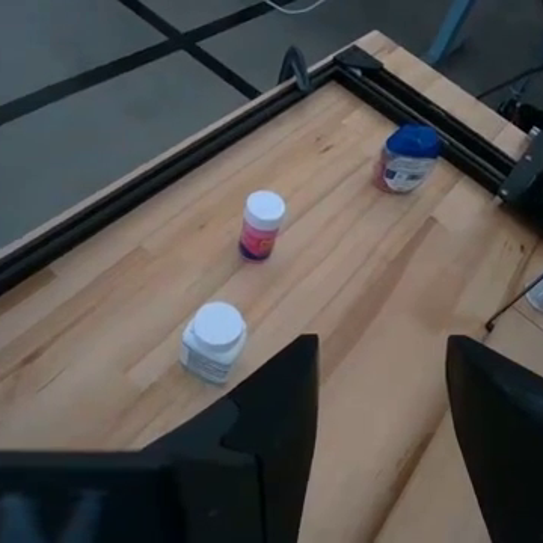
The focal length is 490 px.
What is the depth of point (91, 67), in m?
1.838
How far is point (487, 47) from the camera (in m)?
2.863
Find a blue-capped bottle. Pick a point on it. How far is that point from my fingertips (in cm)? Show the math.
Where the fingertips would meet: pixel (387, 361), depth ≈ 11.0 cm
Blue-capped bottle: pixel (411, 151), depth ≈ 59.9 cm
Forward = object depth − fingertip depth = 59.9 − 11.0 = 48.9 cm
Right of the fingertips ≈ 7.4 cm
Down from the fingertips ≈ -17.2 cm
Total distance = √(forward² + right² + down²) = √(48.9² + 7.4² + (-17.2)²) = 52.4 cm
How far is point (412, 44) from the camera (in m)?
2.640
